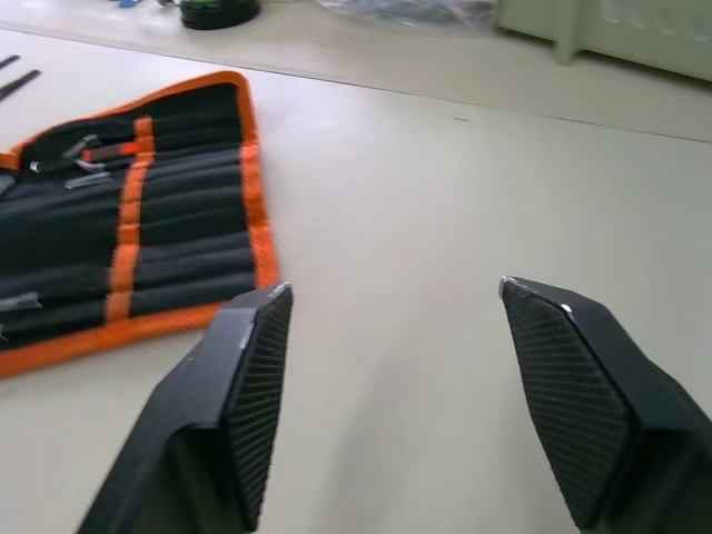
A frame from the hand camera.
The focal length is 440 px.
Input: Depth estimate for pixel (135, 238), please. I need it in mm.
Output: 208 millimeters
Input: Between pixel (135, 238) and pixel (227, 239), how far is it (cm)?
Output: 4.6 centimeters
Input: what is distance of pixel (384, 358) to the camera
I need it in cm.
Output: 15.2 centimeters
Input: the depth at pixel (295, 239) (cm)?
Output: 19.4 centimeters
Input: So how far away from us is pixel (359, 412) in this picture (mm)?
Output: 138 millimeters
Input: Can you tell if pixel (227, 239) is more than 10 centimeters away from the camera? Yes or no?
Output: yes
